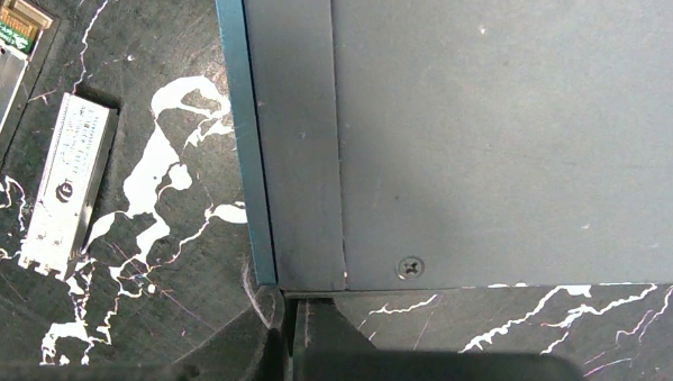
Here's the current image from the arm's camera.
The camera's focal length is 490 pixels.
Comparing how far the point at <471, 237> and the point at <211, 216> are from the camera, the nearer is the point at <471, 237>.
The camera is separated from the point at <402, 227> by 102 millimetres.
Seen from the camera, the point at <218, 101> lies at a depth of 139 millimetres.
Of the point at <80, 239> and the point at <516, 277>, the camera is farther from the point at <80, 239>.
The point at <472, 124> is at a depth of 93 millimetres.
